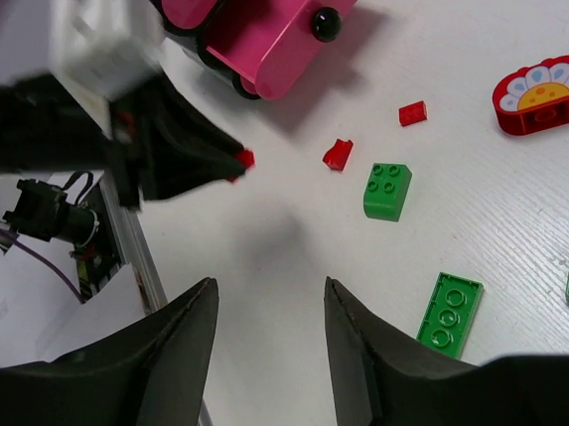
If the photo were read like a map with north at the top, which of the round red lego located at column 548, row 94 or the round black knob located at column 328, row 20 would be further south? Return JSON.

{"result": "the round red lego"}

Would the claim 'the round black knob located at column 328, row 20 sits to the left of the round red lego located at column 548, row 94 from the camera's view' be a mistake? Return JSON.

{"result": "no"}

After an up-down flip of the picture, where would the round red lego located at column 548, row 94 sit relative to the round black knob located at column 328, row 20: left or right? Return JSON.

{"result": "right"}

